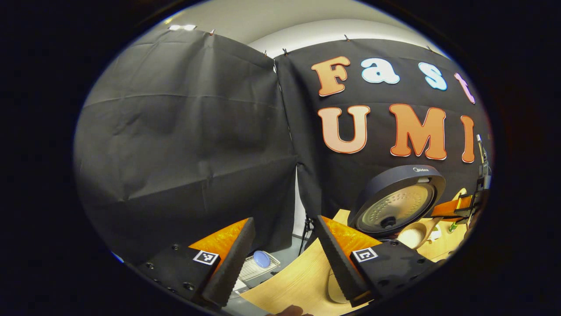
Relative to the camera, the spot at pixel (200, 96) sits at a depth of 48.4 cm.
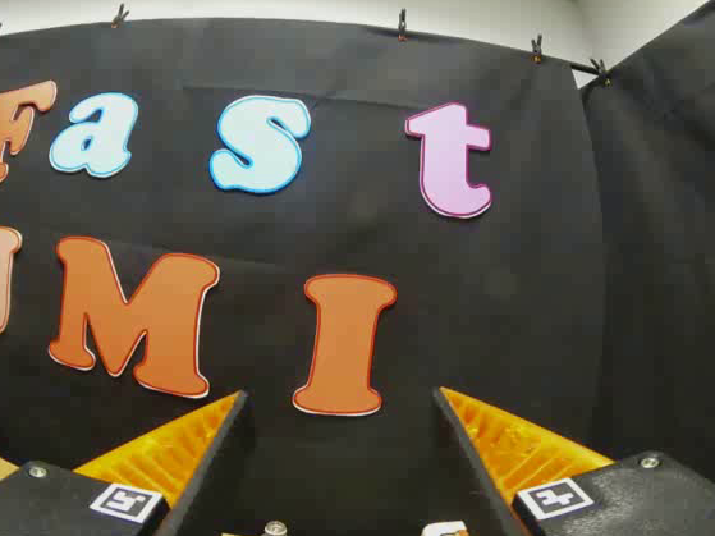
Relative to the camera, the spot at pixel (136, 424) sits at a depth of 67.9 cm.
